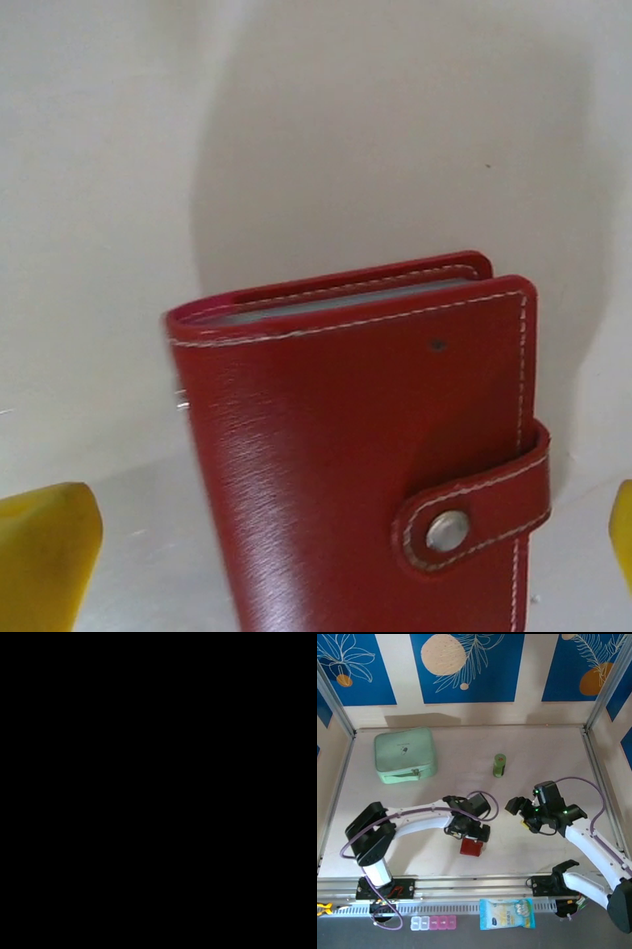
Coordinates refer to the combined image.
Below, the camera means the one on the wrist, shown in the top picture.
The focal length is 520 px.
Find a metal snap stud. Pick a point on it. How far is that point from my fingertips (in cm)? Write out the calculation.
Where the fingertips would meet: pixel (354, 507), depth ~ 9.4 cm
Metal snap stud: pixel (448, 531), depth ~ 11.0 cm
Ahead = object depth - fingertip depth = 11.0 - 9.4 = 1.6 cm
Right of the fingertips ~ 2.0 cm
Down from the fingertips ~ 1.1 cm
Distance = sqrt(ahead**2 + right**2 + down**2) = sqrt(1.6**2 + 2.0**2 + 1.1**2) = 2.8 cm
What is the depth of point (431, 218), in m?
0.116
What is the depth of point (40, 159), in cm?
10.0
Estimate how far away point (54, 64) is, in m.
0.096
